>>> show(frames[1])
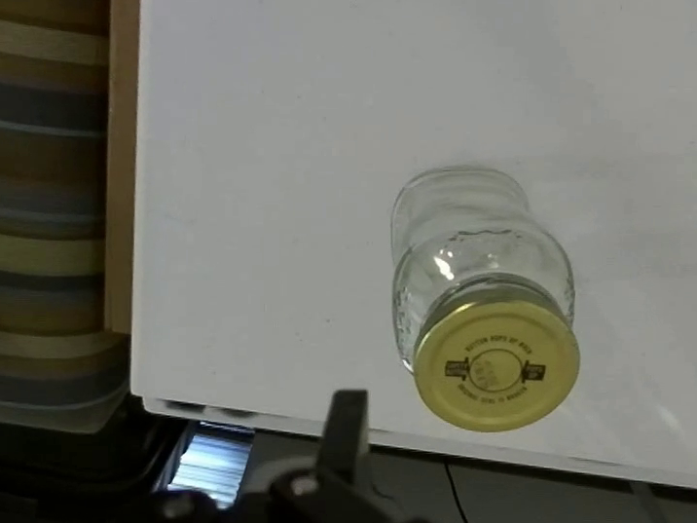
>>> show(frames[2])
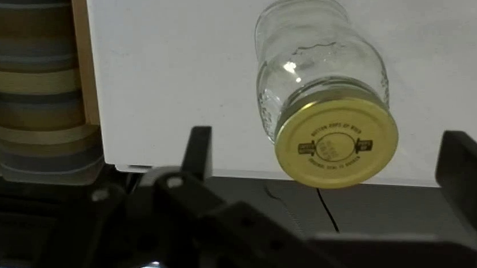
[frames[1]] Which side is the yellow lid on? right
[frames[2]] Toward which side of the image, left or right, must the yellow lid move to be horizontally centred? left
